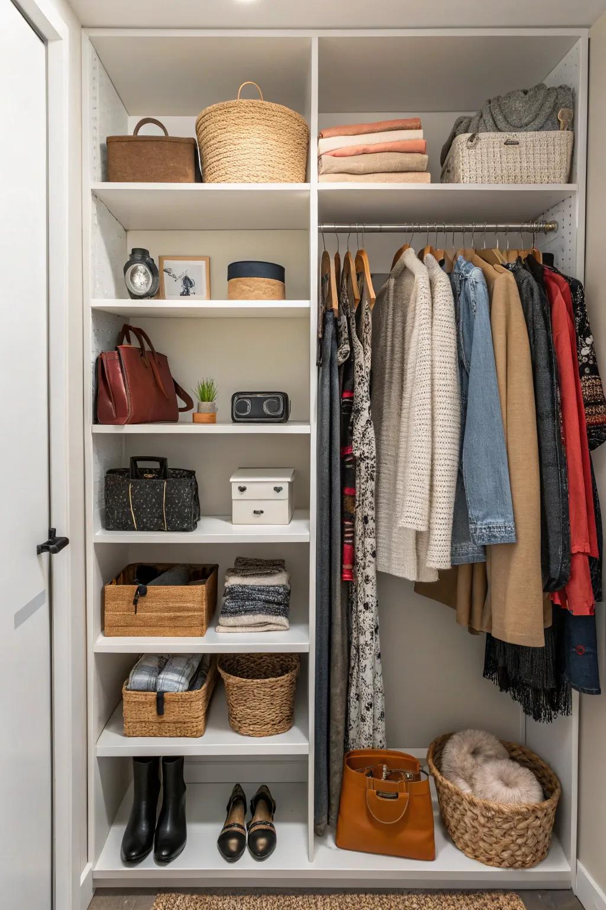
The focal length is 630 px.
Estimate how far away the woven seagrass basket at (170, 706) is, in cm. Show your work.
Endpoints: (122, 696), (212, 696)
Actual size ≈ 27.6 cm
Size in pixels = 212 − 122 = 90 px
Depth = focal length × actual size / size in pixels = 630 × 27.6 / 90 = 193.2 cm
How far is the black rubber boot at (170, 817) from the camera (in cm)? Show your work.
Endpoints: (177, 756), (167, 864)
Actual size ≈ 33.2 cm
Size in pixels = √((177 − 167)² + (864 − 756)²) = 108 px
Depth = focal length × actual size / size in pixels = 630 × 33.2 / 108 = 193.7 cm
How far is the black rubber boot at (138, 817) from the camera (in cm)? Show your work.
Endpoints: (149, 757), (134, 864)
Actual size ≈ 33.3 cm
Size in pixels = √((149 − 134)² + (864 − 757)²) = 108 px
Depth = focal length × actual size / size in pixels = 630 × 33.3 / 108 = 194.2 cm
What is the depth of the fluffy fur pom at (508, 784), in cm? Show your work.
Endpoints: (472, 784), (540, 784)
Actual size ≈ 21.2 cm
Size in pixels = 540 − 472 = 68 px
Depth = focal length × actual size / size in pixels = 630 × 21.2 / 68 = 196.4 cm
